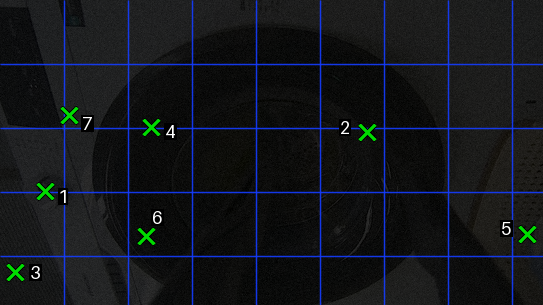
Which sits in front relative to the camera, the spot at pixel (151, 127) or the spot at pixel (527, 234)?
the spot at pixel (151, 127)
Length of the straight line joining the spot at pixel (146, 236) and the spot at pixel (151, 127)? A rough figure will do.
approximately 173 mm
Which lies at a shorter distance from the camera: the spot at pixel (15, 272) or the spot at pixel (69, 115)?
the spot at pixel (69, 115)
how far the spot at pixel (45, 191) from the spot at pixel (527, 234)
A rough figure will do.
approximately 694 mm
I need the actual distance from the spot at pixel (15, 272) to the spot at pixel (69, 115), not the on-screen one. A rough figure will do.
approximately 1503 mm
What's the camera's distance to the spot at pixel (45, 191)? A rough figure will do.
approximately 481 mm
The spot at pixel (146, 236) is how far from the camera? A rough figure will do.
approximately 493 mm
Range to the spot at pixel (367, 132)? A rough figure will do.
approximately 416 mm
